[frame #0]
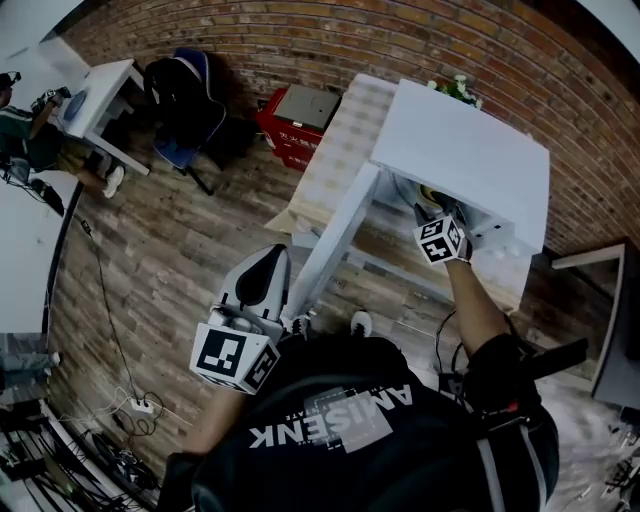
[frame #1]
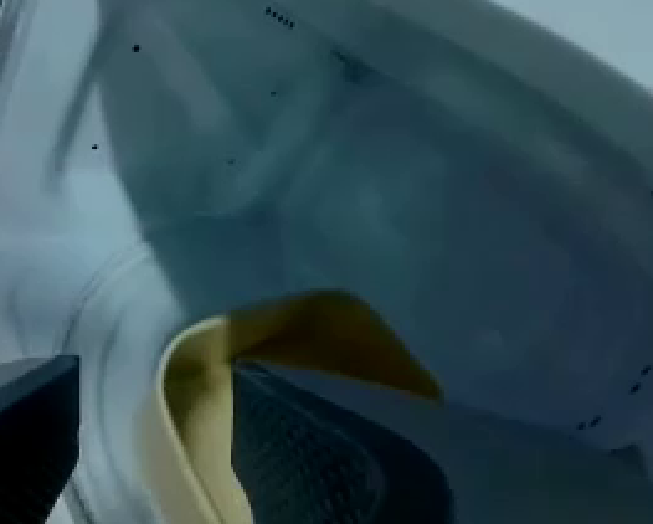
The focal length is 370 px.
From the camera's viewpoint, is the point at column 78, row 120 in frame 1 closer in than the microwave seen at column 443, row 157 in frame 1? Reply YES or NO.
YES

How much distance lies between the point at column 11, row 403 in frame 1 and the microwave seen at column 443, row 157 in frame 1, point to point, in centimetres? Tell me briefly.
Estimated: 30.4 centimeters.

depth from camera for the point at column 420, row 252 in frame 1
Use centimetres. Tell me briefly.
It's roughly 32.7 centimeters from the lens.

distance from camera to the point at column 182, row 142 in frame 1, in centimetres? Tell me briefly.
Around 22.1 centimeters.

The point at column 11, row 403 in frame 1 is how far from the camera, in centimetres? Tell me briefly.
I'd estimate 5.7 centimeters.

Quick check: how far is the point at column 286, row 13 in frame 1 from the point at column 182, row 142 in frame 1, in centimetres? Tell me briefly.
The distance is about 10.5 centimeters.

